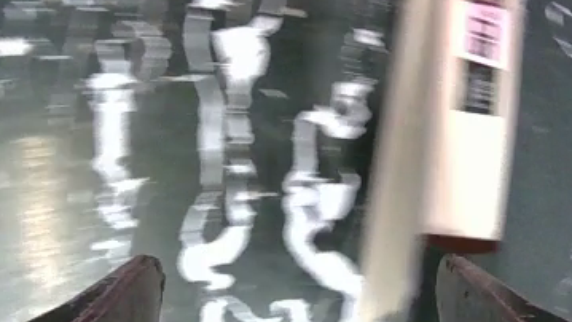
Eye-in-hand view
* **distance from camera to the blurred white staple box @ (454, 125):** 19.2 cm.
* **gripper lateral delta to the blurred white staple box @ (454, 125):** Right: 4.7 cm.
